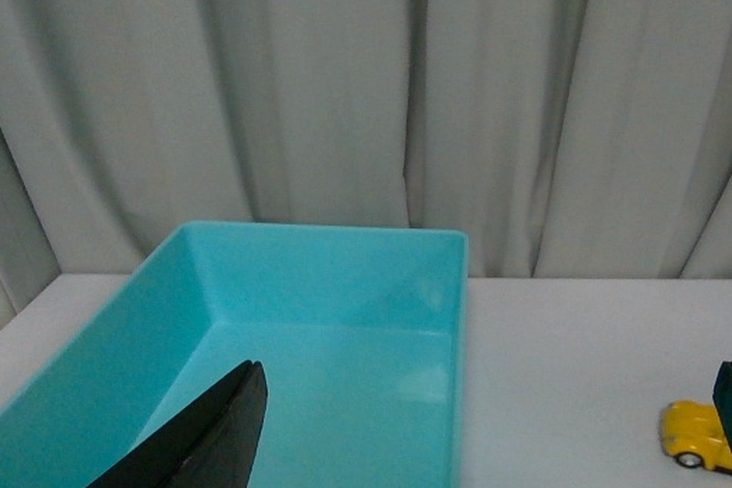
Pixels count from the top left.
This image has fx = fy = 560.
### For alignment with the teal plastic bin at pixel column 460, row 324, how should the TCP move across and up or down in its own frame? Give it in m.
Right: 0.010 m, down: 0.155 m.

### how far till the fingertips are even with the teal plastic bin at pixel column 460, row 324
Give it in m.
0.212 m.

